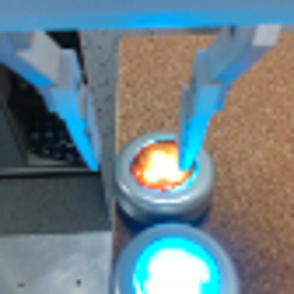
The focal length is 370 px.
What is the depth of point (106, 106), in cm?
119.1
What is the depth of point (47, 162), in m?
1.849
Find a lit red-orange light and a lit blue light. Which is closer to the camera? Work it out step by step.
Lit red-orange light: at (162, 169), depth ≈ 23.1 cm
Lit blue light: at (176, 264), depth ≈ 19.4 cm
Comparison: 19.4 < 23.1
Answer: lit blue light
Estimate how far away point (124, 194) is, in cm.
23.0
